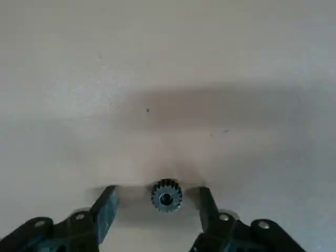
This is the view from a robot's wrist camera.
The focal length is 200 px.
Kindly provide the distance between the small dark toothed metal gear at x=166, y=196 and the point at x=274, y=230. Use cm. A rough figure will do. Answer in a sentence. The distance of the small dark toothed metal gear at x=166, y=196 from the point at x=274, y=230 is about 7 cm.
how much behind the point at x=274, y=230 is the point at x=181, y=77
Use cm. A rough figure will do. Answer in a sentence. The depth gap between the point at x=274, y=230 and the farther point at x=181, y=77 is 5 cm.
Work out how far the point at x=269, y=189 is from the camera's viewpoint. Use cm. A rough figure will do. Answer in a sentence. The estimated depth of the point at x=269, y=189 from the camera is 15 cm.
